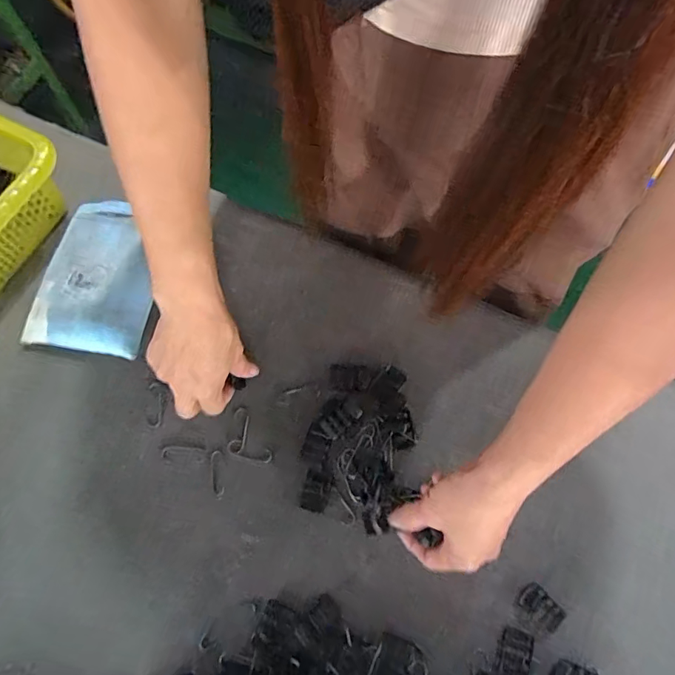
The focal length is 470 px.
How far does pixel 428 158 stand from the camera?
37.6 centimetres

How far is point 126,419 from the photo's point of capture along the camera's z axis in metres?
0.452

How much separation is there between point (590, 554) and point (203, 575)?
33.8 cm

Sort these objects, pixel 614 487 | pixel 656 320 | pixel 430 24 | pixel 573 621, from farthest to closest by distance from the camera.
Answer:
1. pixel 614 487
2. pixel 573 621
3. pixel 430 24
4. pixel 656 320

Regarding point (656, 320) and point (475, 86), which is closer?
point (656, 320)

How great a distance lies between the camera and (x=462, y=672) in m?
0.384

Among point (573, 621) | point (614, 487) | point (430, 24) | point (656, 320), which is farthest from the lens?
point (614, 487)

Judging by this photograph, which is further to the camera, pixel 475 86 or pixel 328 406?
pixel 328 406

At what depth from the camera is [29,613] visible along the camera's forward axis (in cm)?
40.6

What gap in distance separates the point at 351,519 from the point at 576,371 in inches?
9.31

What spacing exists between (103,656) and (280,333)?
0.313 metres

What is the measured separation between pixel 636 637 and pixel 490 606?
4.81 inches

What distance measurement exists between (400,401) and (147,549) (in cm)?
26.2

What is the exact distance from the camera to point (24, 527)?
0.425m

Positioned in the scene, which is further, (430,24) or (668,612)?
(668,612)

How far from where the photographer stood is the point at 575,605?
0.401m

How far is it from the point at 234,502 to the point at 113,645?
0.481 feet

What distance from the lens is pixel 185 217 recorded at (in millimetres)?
331

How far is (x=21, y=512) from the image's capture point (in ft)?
1.407

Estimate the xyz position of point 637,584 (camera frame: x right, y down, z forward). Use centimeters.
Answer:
(26.0, 21.4, 40.9)

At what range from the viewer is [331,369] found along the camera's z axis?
0.462 meters

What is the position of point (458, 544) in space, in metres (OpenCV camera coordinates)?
(0.086, 0.148, 0.338)

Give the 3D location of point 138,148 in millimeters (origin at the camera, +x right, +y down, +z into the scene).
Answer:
(-129, -123, 307)
